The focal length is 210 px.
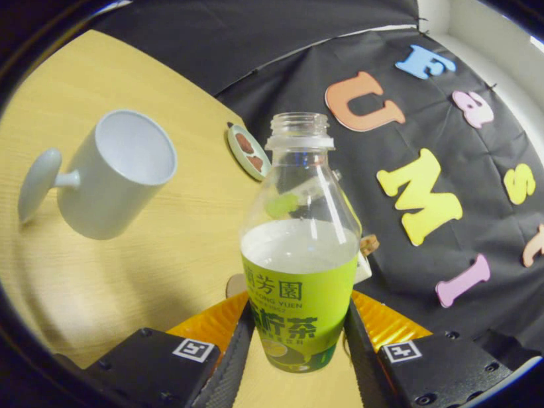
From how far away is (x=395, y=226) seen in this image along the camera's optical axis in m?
0.638

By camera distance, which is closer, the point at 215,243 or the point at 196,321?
the point at 196,321

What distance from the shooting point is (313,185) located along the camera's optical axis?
0.095 m

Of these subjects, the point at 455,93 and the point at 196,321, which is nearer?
the point at 196,321

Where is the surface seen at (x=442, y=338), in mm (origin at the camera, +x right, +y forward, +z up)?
(71, 50, -69)

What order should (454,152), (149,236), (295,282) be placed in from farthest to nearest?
(454,152) > (149,236) > (295,282)

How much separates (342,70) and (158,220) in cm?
92.3

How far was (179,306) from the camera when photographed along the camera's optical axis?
0.639 feet

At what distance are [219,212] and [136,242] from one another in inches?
7.46

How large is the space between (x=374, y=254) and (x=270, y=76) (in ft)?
3.087

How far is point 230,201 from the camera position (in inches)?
17.08

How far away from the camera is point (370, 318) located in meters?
0.092

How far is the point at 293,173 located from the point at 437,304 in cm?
89.2

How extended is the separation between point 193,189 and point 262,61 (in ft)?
2.711

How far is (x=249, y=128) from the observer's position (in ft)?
2.639

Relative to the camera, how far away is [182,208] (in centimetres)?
29.7

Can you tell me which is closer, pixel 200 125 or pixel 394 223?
pixel 200 125

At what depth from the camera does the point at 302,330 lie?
9.5 centimetres

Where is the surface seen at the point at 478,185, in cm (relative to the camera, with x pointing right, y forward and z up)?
(79.2, 52.8, 9.1)

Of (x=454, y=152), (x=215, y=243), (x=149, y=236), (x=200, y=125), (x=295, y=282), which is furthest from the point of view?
(x=454, y=152)

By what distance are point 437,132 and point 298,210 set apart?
0.857 meters

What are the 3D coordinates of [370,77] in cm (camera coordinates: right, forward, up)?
(38.3, 66.9, 61.6)

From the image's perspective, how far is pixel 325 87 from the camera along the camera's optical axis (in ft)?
2.361
